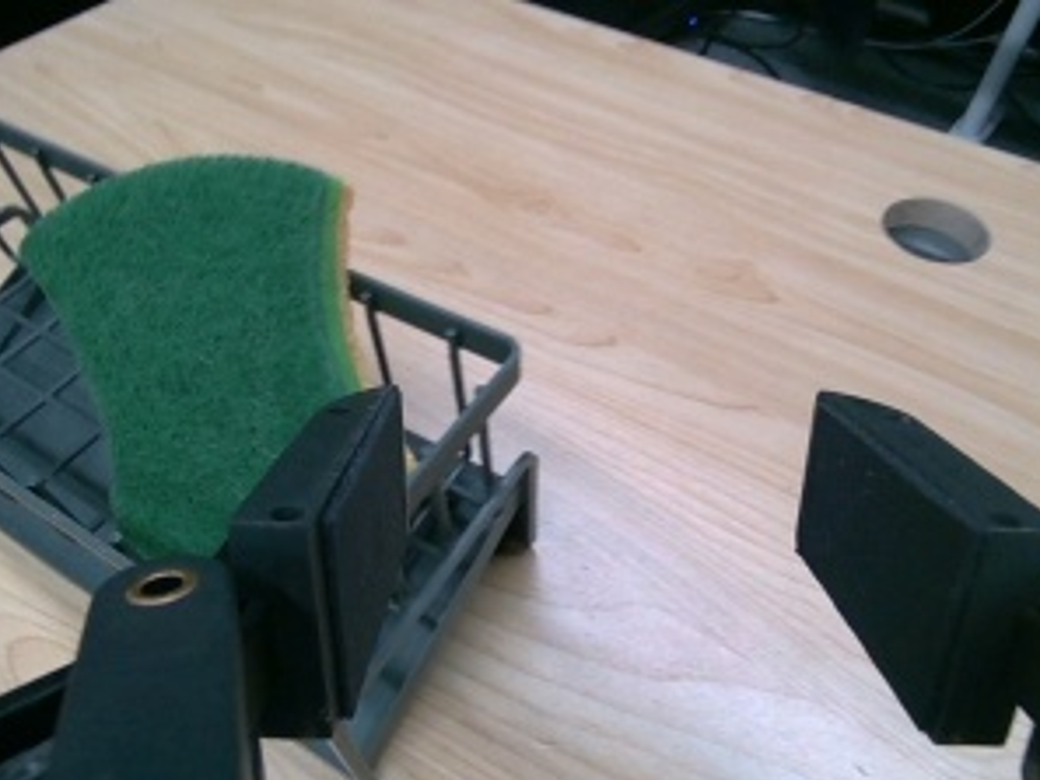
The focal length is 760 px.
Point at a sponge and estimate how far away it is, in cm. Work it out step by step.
Location: (183, 260)
Edge pixels: (92, 391), (343, 302)
Apparent size = √((343 - 92)² + (391 - 302)²) = 266 px
Actual size ≈ 6.3 cm
Distance from the camera = focal length · actual size / apparent size = 760 · 6.3 / 266 = 18.0 cm
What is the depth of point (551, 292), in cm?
34.2
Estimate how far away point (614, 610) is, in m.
0.25
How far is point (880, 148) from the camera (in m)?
0.41
